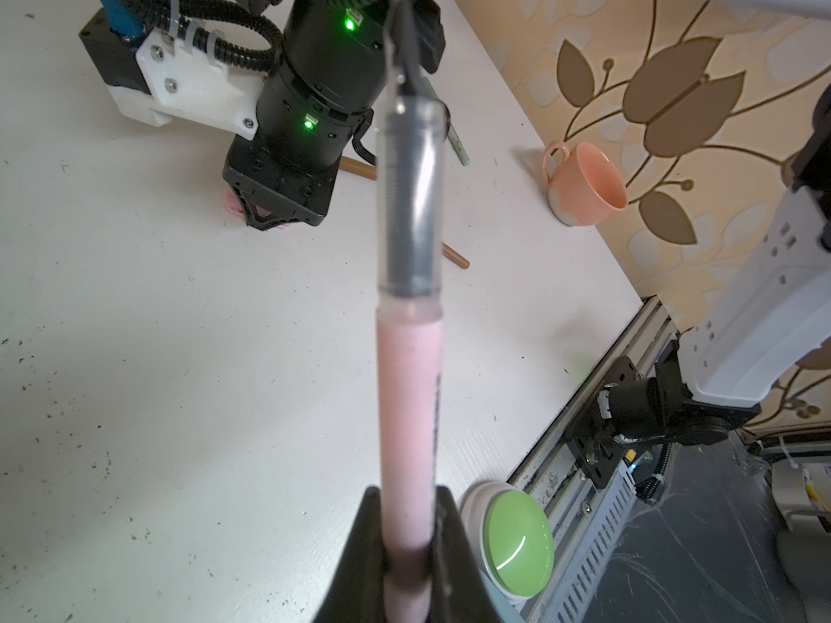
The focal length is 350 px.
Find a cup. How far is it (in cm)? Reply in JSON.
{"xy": [586, 196], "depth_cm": 51.2}
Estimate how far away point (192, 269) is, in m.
0.273
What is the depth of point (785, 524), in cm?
57.9
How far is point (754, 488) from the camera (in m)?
0.571
